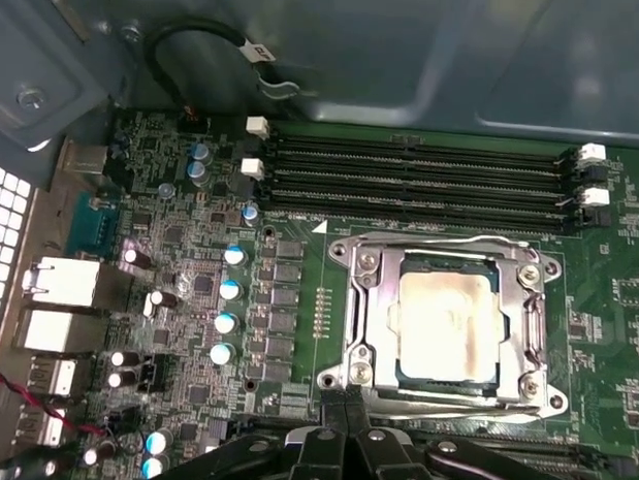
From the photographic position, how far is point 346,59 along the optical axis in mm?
161

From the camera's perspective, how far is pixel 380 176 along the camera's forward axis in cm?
18.9

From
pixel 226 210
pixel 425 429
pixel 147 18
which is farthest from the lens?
pixel 226 210

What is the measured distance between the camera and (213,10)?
0.462 ft

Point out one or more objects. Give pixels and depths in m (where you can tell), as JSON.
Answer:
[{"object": "thin wire lever", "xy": [444, 242]}, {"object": "green motherboard", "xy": [177, 263], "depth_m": 0.181}]

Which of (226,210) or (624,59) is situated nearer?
(624,59)

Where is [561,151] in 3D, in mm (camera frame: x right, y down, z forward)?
(114, -42, 193)

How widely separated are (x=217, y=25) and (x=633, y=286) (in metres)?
0.202

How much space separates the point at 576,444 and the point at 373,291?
3.99 inches

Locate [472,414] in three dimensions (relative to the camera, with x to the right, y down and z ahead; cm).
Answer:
(6.1, 7.0, 16.3)

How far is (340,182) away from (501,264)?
0.078m

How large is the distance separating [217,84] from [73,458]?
16.4 cm

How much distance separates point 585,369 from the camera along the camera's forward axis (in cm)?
17.0

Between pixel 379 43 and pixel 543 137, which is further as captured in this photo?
pixel 543 137

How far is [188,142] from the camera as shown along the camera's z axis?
196mm

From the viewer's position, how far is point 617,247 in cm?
18.3

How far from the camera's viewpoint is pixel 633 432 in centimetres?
16.4

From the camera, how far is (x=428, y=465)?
0.338ft
